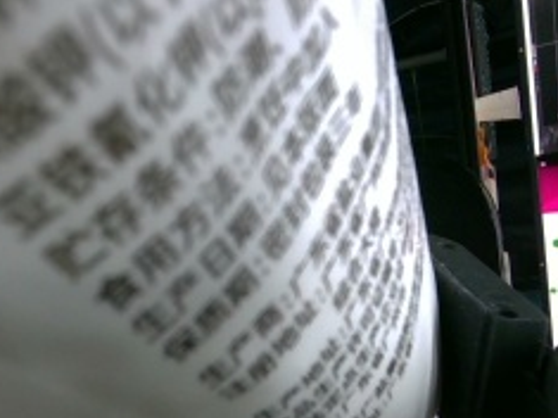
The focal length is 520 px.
### How far back from the lens is the spot at <478, 157>? Round it. Spell it out.
one hundred forty-one centimetres

### quick check: the spot at <509, 93> or the spot at <518, 181> closer to cam?
the spot at <509, 93>

### Now find how far the spot at <535, 176> is from the spot at <509, 93>. Round it. Spell it out.
thirty-four centimetres

